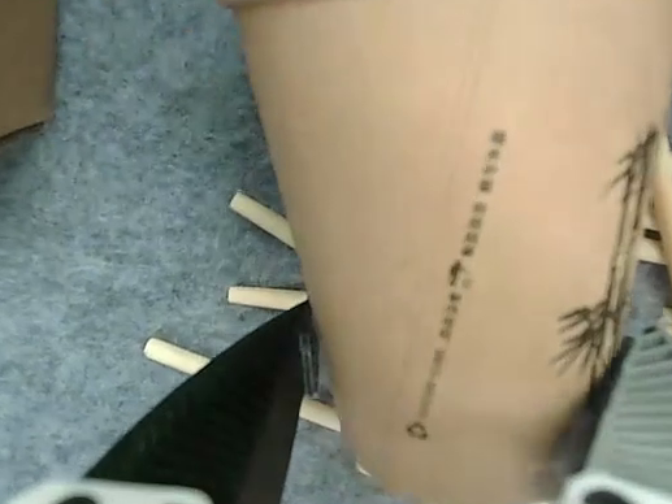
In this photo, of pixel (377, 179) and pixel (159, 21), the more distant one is pixel (159, 21).
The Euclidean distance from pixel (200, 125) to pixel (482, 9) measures 0.088m.
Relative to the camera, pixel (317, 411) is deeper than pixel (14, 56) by 0.052m.
